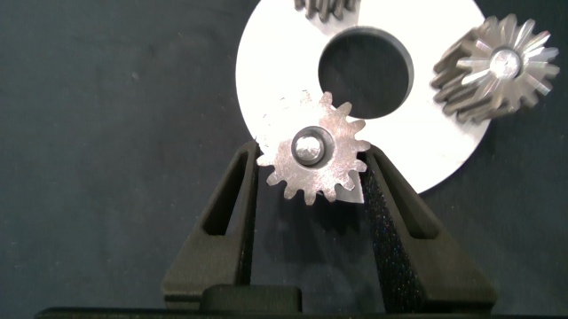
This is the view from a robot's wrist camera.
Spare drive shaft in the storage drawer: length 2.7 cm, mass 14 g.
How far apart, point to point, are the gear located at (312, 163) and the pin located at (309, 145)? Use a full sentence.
Measured in 3D, the distance from the gear located at (312, 163) to the pin located at (309, 145) is 0.7 centimeters.

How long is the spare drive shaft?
2.7 cm

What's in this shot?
A dark two-fingered gripper is at a small metal gear, with a pale ring-shaped plate carrying more gears behind it on a dark surface.

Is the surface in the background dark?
Yes, it's dark.

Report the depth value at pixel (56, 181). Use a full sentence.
The camera's distance to pixel (56, 181) comes out to 16.5 centimeters.

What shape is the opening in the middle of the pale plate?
The opening is round.

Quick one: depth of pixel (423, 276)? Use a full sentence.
Judging by eye, pixel (423, 276) is 6.8 centimeters from the camera.

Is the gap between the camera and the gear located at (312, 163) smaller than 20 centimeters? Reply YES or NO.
YES

